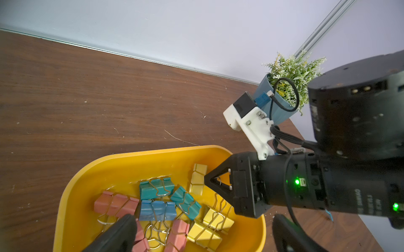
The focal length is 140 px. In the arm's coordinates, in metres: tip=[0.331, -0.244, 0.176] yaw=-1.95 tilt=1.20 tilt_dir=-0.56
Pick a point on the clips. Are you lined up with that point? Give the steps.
Clips: pixel (166, 209)
Going straight down, the gripper lands at: (156, 241)
Gap right in the image ≈ 0.005 m
Gap up in the image ≈ 0.037 m
Image right, in the arm's axes = (cos(yaw), sin(yaw)) = (cos(-1.95), sin(-1.95)) = (-0.370, -0.929)
Image up, in the arm's axes = (-sin(yaw), cos(yaw)) = (0.929, -0.370)
Move = gap right × image right + gap up × image up = 0.005 × (-0.370, -0.929) + 0.037 × (0.929, -0.370) = (0.033, -0.018) m
Goal = tip + move = (0.331, -0.244) + (0.033, -0.018) = (0.364, -0.262) m
Distance to move = √(0.033² + (-0.018)²) = 0.038 m
Lined up (within 0.02 m)? 0.038 ≥ 0.02, so no
